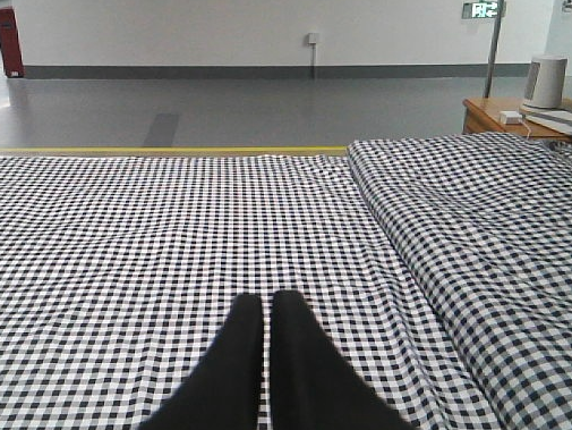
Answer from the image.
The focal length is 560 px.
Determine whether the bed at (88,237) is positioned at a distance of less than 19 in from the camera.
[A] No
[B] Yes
[A] No
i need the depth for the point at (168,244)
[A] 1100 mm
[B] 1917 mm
[A] 1100 mm
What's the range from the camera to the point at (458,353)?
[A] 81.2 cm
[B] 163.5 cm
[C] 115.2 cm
[A] 81.2 cm
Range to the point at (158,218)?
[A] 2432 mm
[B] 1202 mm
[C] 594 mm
[B] 1202 mm
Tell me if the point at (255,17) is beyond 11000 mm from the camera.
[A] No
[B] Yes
[A] No
